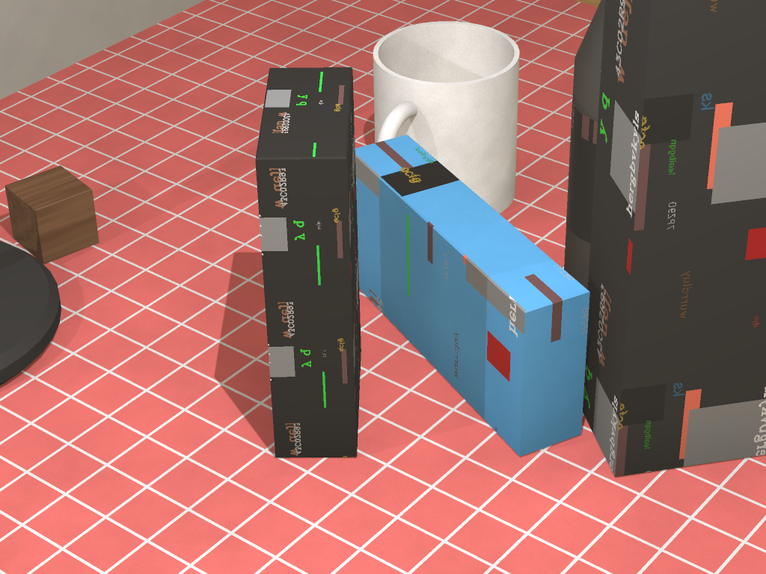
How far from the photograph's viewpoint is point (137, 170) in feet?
3.533

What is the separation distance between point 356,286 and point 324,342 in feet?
0.188

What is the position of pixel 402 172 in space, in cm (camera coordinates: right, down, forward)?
(1.1, -6.1, 89.2)

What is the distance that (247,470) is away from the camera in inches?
32.48

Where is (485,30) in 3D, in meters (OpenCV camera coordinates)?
(0.063, -0.156, 1.023)

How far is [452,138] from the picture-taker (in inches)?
38.56

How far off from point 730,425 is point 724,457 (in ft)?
0.065

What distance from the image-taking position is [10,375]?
34.77 inches

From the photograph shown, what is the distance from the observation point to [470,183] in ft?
3.275

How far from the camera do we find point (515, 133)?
101.1 centimetres

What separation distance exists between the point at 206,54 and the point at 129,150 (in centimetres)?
14.7

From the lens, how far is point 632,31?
70.5 cm

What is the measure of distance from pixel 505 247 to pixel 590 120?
98 millimetres

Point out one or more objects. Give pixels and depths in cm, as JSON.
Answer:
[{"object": "box", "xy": [310, 259], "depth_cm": 76.7}]

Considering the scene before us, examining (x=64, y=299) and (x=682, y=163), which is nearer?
(x=682, y=163)

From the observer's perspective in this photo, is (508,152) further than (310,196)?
Yes

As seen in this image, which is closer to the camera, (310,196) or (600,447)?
(310,196)

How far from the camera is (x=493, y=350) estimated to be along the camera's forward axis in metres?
0.823
